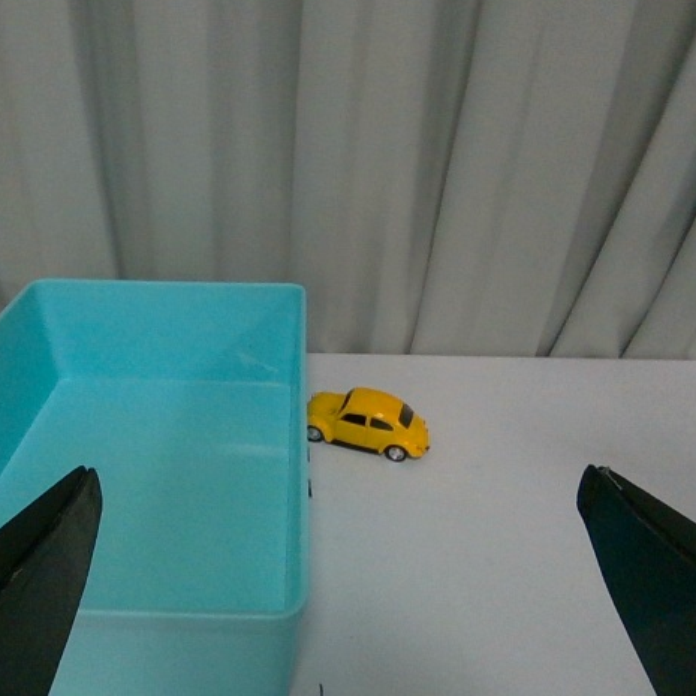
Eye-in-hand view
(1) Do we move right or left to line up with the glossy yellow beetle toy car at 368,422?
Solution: Right
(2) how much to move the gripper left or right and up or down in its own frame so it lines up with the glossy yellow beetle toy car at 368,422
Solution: Right 64 mm and down 220 mm
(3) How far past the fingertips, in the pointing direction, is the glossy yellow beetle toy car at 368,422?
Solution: Around 301 mm
